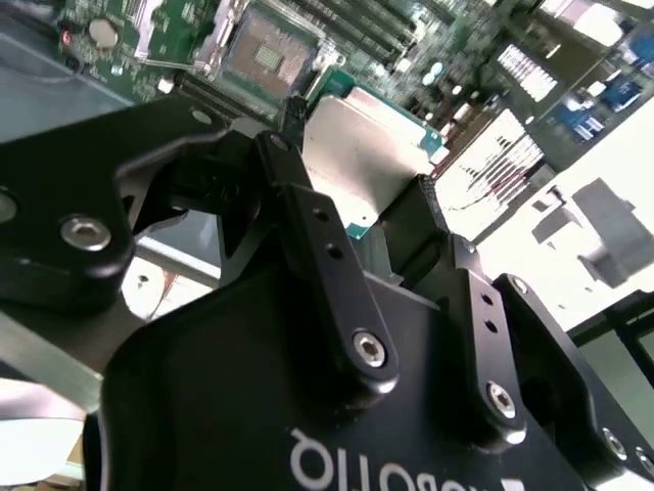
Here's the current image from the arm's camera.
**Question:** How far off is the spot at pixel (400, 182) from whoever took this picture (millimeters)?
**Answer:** about 159 mm

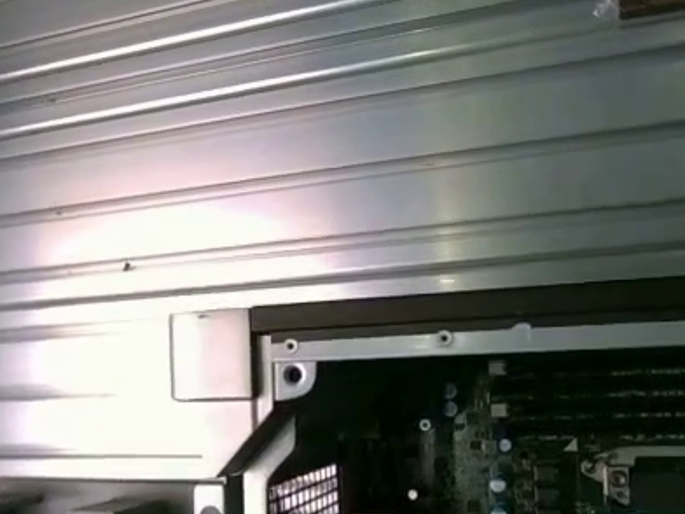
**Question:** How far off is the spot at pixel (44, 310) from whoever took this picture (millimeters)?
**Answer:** about 425 mm

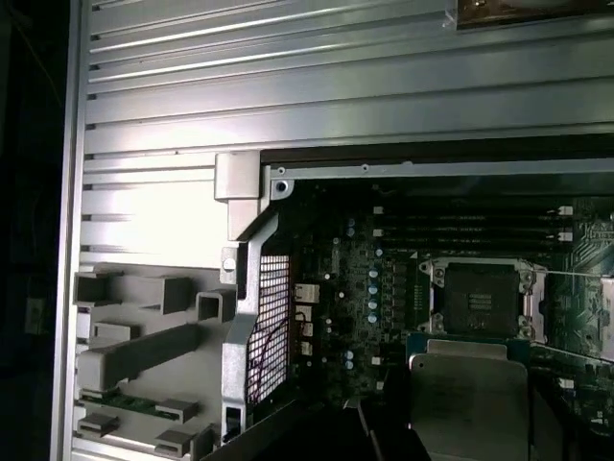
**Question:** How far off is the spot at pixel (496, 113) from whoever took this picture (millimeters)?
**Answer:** about 308 mm

